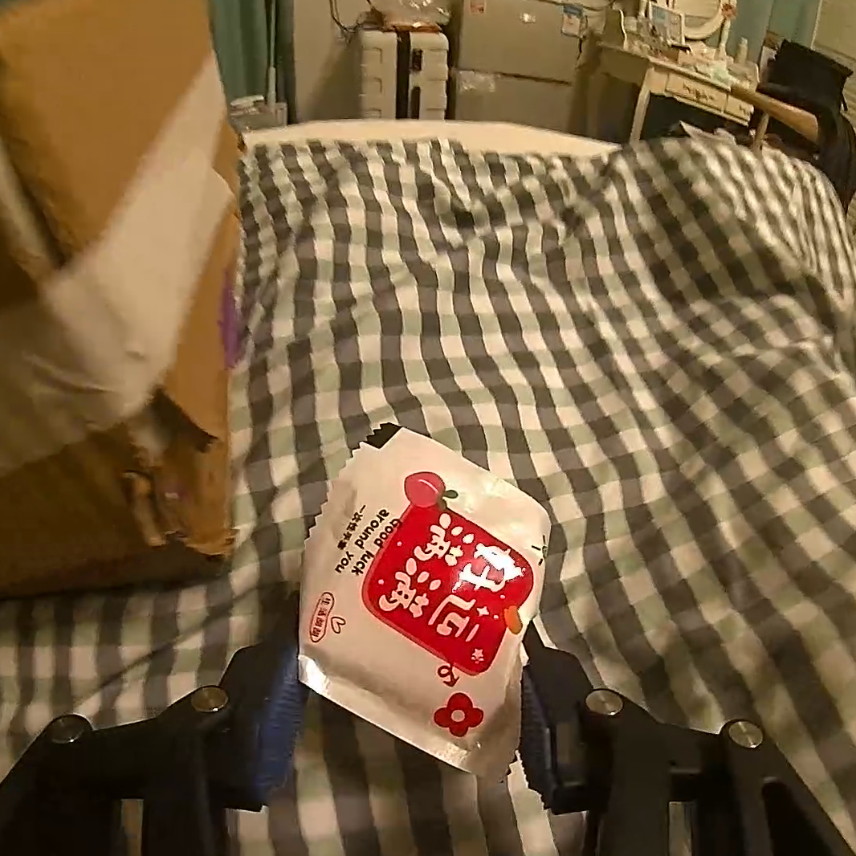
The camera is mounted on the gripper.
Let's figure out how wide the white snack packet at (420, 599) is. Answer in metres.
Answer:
That'd be about 0.050 m.
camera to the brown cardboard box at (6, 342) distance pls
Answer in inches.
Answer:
Roughly 2.1 in.
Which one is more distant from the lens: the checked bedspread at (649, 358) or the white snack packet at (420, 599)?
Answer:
The checked bedspread sits farther back.
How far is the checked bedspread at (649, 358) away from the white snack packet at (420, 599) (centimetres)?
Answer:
My estimate is 16.9 cm.
